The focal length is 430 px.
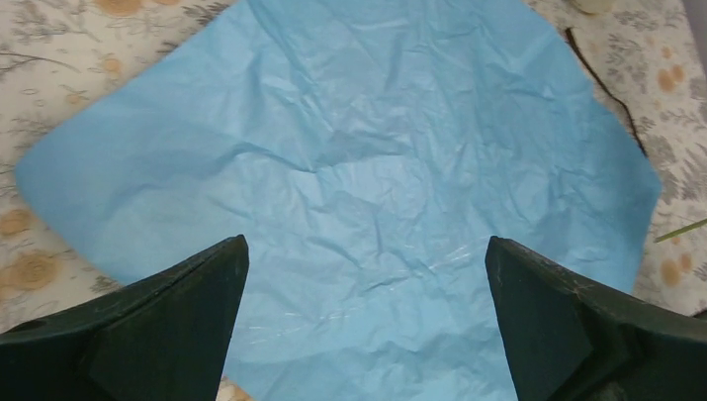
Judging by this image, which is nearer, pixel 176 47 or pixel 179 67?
pixel 179 67

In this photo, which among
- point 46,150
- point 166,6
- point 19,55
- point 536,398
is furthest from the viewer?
point 166,6

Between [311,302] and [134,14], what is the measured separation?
303 millimetres

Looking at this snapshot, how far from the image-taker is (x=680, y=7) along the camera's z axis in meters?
0.69

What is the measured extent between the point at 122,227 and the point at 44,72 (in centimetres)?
14.7

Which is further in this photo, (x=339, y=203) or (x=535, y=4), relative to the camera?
(x=535, y=4)

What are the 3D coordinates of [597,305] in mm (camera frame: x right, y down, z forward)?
(48, 21, 81)

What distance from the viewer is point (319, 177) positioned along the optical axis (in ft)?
1.33

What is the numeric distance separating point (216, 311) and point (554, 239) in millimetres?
452

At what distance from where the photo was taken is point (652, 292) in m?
0.55

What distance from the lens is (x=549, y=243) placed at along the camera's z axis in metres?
0.48

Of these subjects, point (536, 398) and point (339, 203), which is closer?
point (536, 398)

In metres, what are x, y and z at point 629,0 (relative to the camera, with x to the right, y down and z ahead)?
(0.439, -0.318, 0.645)

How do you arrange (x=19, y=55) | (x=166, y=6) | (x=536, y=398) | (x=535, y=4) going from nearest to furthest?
1. (x=536, y=398)
2. (x=19, y=55)
3. (x=166, y=6)
4. (x=535, y=4)

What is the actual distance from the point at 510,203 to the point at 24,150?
46.4cm

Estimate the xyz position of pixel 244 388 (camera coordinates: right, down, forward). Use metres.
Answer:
(-0.088, 0.152, 0.350)

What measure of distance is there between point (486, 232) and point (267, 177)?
246 mm

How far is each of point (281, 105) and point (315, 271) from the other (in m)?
0.16

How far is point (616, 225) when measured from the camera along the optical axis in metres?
0.51

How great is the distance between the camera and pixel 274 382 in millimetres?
362

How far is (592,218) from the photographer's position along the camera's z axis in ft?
1.63

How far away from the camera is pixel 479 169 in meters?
0.47

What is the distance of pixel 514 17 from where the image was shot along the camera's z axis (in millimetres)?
525
